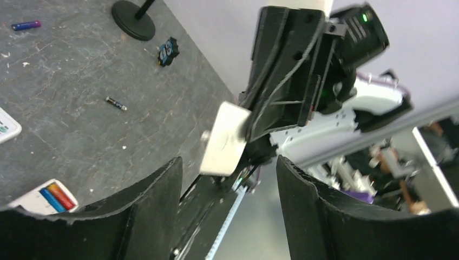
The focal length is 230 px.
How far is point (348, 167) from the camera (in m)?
1.423
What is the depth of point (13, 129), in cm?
31.1
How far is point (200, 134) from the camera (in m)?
0.616
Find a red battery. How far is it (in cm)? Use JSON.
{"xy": [64, 198], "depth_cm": 32.6}
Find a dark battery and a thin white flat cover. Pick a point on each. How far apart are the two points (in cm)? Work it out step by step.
Dark battery: at (116, 103), depth ≈ 46.1 cm
Thin white flat cover: at (224, 138), depth ≈ 15.7 cm
Gap across the image ≈ 23.3 cm
Depth gap = 46.1 − 15.7 = 30.4 cm
Straight-line distance = √(gap across the image² + depth gap²) = √(23.3² + 30.4²) = 38.3 cm
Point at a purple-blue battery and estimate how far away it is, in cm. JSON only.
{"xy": [26, 25], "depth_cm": 39.9}
